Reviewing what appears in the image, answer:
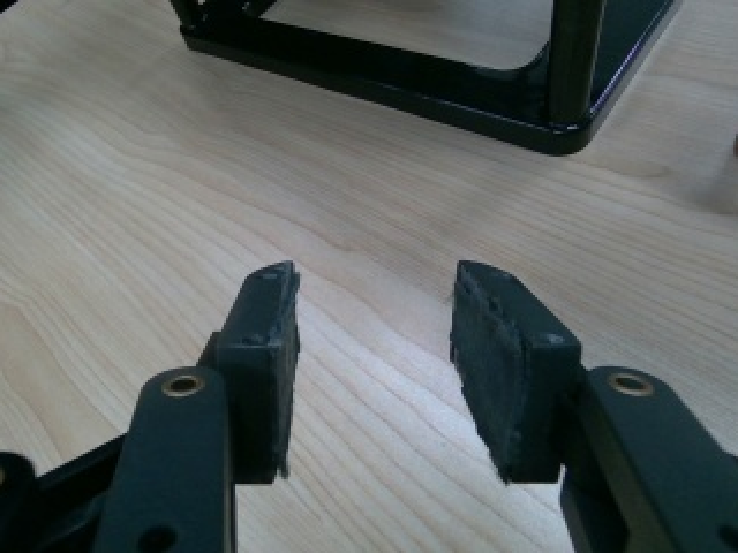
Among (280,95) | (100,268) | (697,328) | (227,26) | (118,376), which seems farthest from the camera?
(227,26)

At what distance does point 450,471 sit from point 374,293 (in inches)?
2.82

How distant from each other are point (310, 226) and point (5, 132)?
0.856 feet

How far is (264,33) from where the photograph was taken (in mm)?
297

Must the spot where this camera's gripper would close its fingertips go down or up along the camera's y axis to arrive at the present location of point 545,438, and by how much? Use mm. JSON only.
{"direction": "down", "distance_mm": 18}

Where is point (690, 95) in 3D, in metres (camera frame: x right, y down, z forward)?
(0.134, -0.076, 0.217)

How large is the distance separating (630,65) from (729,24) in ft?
0.184

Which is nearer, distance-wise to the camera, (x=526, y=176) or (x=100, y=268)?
(x=526, y=176)

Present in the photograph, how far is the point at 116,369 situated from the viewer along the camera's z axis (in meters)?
0.208

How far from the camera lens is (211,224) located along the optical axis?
24.0 cm

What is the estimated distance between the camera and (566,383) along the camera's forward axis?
0.075 metres

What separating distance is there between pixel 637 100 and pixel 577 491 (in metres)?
0.205

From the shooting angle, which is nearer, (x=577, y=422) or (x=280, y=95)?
(x=577, y=422)

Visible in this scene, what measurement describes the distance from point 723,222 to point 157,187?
253mm

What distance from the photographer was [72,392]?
20.6 cm

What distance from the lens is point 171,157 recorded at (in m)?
0.273

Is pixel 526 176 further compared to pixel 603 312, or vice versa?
pixel 526 176

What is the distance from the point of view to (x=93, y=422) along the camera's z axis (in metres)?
0.196

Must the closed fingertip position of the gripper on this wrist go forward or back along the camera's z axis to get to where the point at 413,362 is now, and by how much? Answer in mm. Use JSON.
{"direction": "forward", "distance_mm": 69}

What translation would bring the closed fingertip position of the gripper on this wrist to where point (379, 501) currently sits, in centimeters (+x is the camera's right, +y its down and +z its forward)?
(0.2, 6.5, 4.7)

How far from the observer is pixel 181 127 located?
0.937 feet

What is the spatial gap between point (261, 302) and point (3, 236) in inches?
10.59

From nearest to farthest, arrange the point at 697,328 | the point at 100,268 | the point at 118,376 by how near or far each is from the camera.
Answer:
1. the point at 697,328
2. the point at 118,376
3. the point at 100,268

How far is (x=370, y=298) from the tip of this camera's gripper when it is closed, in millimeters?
87

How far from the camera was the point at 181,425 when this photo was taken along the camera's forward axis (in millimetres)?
61

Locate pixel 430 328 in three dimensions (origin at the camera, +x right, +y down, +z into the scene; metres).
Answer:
(0.022, 0.019, 0.187)

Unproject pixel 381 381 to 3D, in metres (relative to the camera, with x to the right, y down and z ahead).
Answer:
(0.004, 0.038, 0.180)
